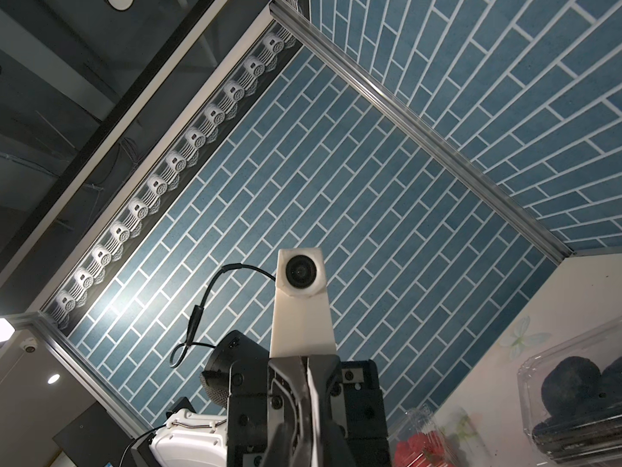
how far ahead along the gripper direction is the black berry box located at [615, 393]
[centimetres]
Roughly 16.5 centimetres.
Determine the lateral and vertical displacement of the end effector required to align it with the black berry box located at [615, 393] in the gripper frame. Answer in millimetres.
Move the gripper 343 millimetres right and 167 millimetres down.
